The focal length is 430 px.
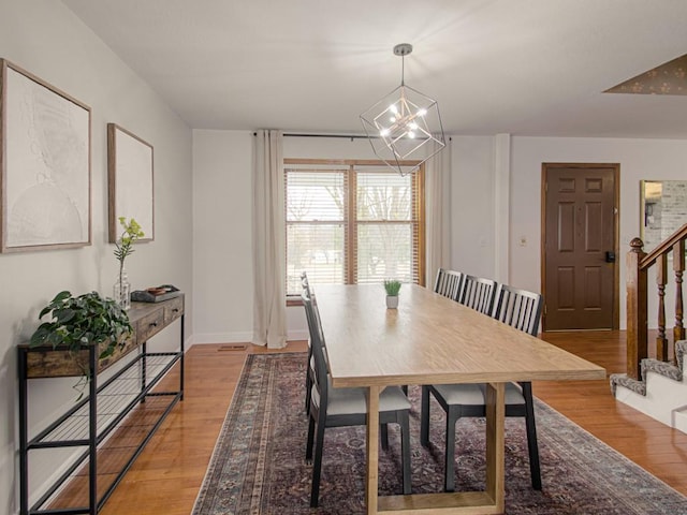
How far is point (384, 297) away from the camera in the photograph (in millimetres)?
3158

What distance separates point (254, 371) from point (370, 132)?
9.49 ft

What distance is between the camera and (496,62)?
2.98m

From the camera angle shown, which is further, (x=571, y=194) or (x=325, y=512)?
(x=571, y=194)

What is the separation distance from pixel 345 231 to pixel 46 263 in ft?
11.1

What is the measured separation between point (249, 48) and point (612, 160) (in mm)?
4658

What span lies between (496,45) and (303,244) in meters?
2.97

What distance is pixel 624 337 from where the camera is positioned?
16.2 feet

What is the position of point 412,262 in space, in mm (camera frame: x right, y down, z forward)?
(832, 58, 5176)

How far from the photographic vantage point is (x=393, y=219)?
5.12m

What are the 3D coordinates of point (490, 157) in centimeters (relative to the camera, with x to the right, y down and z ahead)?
(176, -121, 518)

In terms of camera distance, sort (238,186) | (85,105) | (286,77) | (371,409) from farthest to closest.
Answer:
(238,186), (286,77), (85,105), (371,409)

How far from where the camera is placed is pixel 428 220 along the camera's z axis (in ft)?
16.4

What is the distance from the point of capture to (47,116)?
1.96 metres

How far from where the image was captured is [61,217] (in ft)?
6.85

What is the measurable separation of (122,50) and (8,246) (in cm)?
167

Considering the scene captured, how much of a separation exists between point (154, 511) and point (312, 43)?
2.64 meters

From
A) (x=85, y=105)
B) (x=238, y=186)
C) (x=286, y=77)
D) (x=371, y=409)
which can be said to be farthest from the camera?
(x=238, y=186)

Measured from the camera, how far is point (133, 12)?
7.51 ft

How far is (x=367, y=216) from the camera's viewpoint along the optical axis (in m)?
5.08

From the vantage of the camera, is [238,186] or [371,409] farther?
[238,186]

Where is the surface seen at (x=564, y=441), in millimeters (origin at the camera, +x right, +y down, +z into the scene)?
(1279, 1068, 2498)

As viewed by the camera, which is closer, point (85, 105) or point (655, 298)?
point (85, 105)
